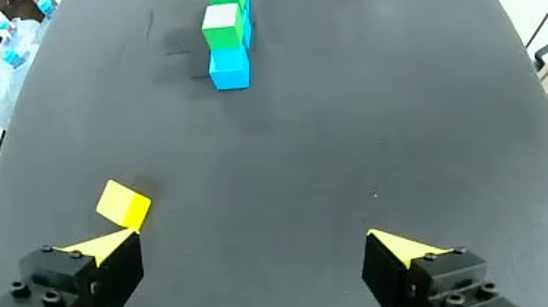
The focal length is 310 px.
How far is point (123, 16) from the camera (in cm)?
37.8
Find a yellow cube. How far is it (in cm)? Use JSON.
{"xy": [125, 206], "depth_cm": 22.4}
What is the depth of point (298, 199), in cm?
23.5
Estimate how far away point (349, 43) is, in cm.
29.4
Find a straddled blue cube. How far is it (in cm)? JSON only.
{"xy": [229, 65], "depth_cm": 26.8}
